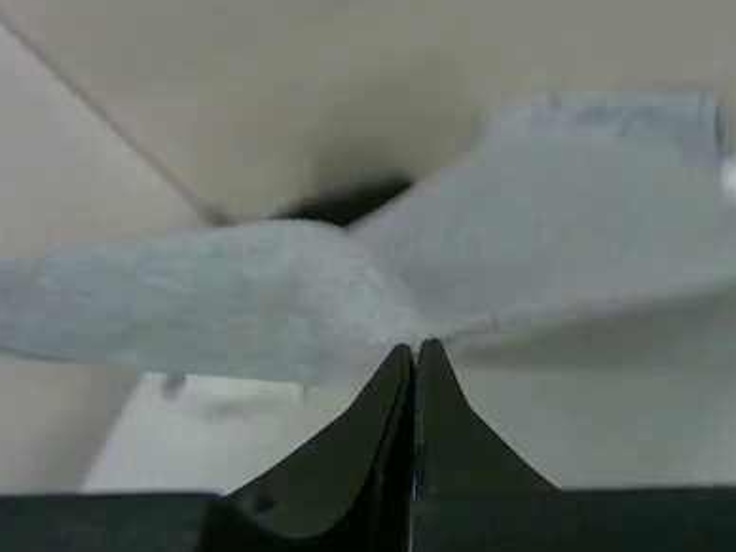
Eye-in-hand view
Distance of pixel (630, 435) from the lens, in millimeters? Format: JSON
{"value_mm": 541}
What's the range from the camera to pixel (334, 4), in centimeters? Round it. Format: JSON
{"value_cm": 66}
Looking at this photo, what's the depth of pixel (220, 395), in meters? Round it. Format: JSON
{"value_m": 0.83}
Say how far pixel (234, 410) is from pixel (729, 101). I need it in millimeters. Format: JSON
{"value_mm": 566}
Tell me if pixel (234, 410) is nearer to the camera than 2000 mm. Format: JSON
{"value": true}
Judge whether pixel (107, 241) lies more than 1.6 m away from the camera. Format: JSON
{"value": false}
